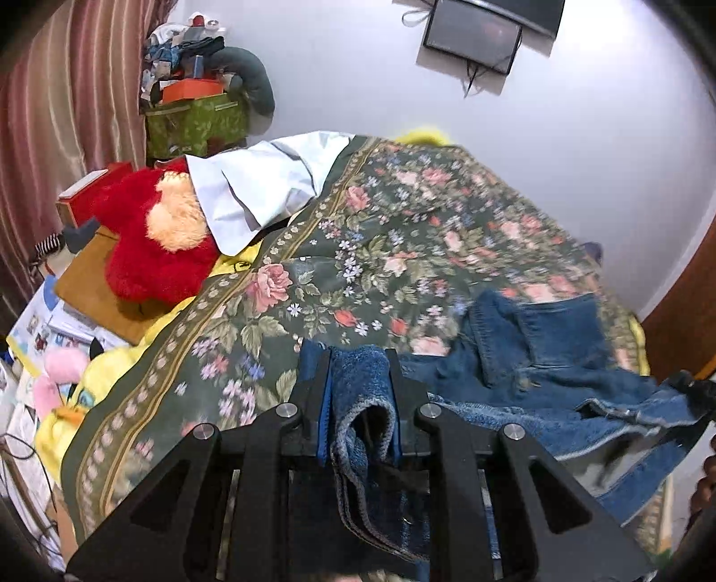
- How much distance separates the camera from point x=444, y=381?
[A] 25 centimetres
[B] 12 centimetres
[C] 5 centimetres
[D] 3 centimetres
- A
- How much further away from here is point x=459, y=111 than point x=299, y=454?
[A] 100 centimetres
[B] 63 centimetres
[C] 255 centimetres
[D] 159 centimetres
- A
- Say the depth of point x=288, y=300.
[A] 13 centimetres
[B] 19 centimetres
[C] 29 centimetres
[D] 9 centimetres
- C
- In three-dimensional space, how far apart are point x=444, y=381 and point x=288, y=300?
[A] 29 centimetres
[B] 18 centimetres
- B
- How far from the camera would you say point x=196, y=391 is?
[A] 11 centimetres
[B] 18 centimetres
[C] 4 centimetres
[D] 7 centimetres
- B
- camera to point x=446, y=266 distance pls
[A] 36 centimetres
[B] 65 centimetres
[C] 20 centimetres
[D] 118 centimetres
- A
